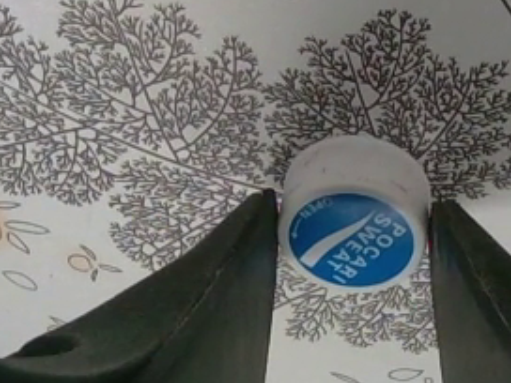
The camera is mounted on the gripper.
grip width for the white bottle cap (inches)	1.1
